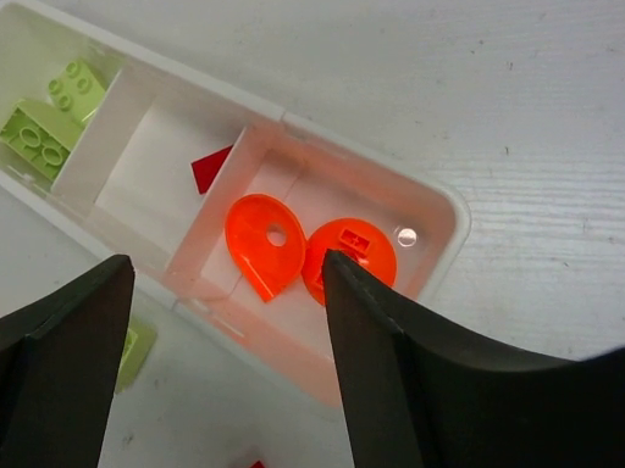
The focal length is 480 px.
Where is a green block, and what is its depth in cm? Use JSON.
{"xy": [42, 135], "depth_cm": 27.9}
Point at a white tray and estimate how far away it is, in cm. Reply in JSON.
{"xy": [123, 196], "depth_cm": 29.3}
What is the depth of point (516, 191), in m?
0.225
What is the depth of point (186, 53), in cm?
30.6
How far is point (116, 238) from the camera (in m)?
0.276
